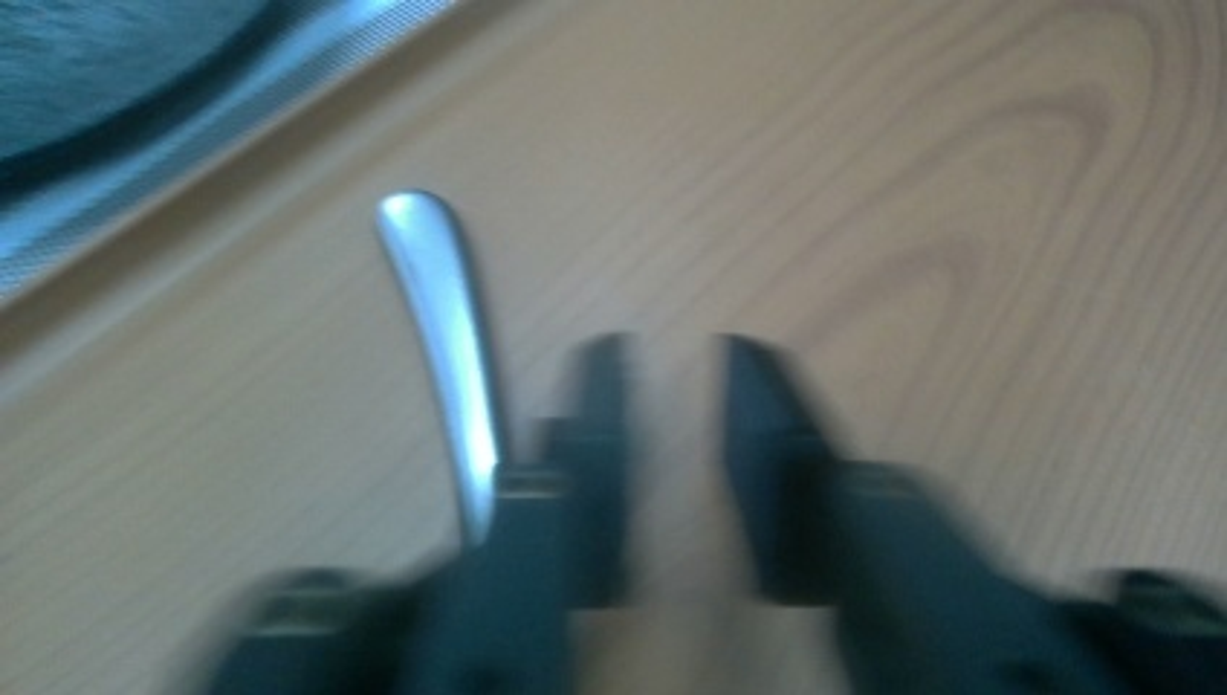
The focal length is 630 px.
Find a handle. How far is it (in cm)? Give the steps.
Pixel: (435, 305)
Endpoints: (429, 370), (490, 353)
Span in pixels = sqrt((490 - 429)^2 + (370 - 353)^2) = 63 px
True span ≈ 1.4 cm
Depth = focal length * true span / span in pixels = 630 * 1.4 / 63 = 14.0 cm
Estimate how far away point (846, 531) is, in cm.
6.8
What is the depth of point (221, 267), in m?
0.142
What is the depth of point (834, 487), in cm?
7.4
